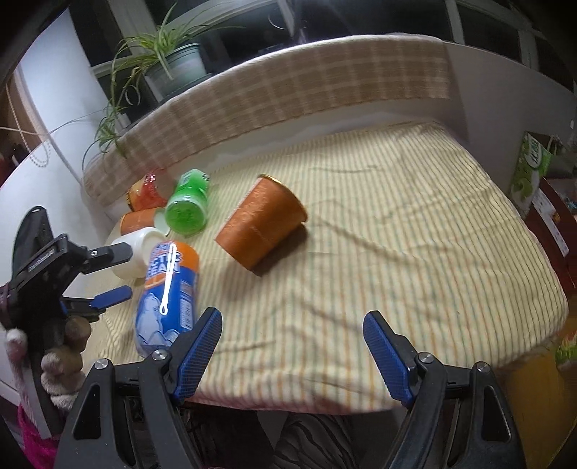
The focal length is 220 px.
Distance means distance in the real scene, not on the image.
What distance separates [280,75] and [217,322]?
0.381 m

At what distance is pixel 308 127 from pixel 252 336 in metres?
0.368

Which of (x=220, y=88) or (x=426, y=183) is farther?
(x=220, y=88)

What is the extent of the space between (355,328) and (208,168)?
437 mm

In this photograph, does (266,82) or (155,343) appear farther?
(266,82)

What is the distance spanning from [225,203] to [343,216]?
0.662ft

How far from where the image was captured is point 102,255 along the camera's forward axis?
0.444 ft

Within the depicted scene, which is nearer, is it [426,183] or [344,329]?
[344,329]

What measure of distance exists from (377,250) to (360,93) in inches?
11.78

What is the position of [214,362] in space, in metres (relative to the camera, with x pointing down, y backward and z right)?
(0.109, -0.187, -0.074)

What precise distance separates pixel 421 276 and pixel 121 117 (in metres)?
0.903

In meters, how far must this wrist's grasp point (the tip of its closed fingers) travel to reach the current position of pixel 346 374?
0.076

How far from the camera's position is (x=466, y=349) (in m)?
0.123

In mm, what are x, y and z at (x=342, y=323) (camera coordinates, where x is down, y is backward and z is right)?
(62, -178, 44)

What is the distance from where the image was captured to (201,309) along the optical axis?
9.14 inches

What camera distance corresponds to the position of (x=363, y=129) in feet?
1.181

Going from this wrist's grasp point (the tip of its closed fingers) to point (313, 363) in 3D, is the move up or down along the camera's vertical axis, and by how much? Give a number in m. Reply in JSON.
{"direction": "down", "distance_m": 0.055}

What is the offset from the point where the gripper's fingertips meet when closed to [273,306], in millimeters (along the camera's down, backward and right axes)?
(17, -80, -17)

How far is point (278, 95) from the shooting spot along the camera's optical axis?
0.321 meters

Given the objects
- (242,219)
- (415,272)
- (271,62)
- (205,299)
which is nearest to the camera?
(415,272)

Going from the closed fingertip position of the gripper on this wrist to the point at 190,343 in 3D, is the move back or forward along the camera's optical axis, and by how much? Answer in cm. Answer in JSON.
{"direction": "back", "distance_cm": 5.0}

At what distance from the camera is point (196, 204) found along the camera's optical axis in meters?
0.294

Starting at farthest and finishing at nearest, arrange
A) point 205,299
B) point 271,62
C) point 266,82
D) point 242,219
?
1. point 266,82
2. point 271,62
3. point 205,299
4. point 242,219

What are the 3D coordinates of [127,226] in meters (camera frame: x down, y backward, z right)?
(-0.043, -0.319, -0.295)

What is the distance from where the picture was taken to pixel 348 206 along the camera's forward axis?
0.853 feet

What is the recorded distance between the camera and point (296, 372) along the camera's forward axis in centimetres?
16.1

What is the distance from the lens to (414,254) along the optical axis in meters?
0.192
